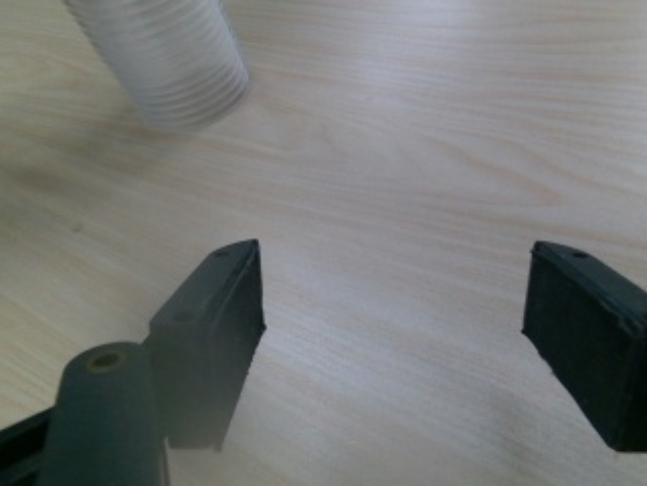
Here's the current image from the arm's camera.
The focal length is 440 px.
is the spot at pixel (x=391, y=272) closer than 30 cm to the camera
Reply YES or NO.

YES.

